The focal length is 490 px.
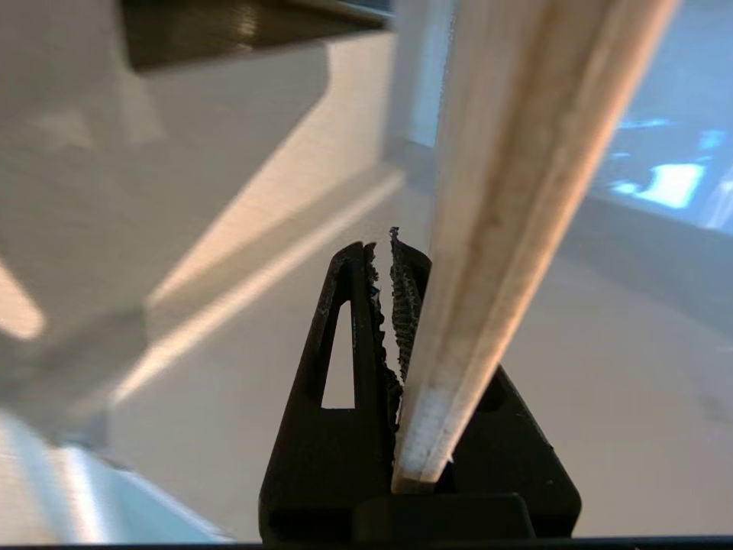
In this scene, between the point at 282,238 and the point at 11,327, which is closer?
the point at 11,327

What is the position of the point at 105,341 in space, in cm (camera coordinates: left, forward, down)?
(17.8, 32.3, 4.5)

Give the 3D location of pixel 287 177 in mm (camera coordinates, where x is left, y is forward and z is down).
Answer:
(78, 473, -94)

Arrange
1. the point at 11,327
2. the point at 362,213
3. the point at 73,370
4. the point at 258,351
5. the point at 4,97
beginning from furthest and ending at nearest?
the point at 362,213
the point at 258,351
the point at 73,370
the point at 11,327
the point at 4,97

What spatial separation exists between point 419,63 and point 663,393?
1.625ft

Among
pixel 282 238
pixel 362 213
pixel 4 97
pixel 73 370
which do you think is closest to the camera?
pixel 4 97

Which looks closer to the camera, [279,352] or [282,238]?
[279,352]

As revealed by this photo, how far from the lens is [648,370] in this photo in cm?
39.7

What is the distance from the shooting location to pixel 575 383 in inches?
14.47

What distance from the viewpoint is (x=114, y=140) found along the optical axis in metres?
0.287

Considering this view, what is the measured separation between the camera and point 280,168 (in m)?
0.457

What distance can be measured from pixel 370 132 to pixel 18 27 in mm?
422

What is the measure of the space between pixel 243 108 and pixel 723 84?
1.730ft

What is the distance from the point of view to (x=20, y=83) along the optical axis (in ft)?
0.754

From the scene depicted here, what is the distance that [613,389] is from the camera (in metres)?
0.370

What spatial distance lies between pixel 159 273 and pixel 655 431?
1.197 ft

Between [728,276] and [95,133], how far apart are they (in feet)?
1.994

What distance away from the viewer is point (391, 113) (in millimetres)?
635

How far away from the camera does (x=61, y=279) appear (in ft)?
0.935

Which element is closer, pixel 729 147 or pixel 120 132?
pixel 120 132

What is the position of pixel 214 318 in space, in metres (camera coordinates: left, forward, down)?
(0.120, 0.379, 0.034)

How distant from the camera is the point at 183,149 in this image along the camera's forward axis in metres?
0.339

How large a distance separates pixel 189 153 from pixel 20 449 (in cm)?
22.0
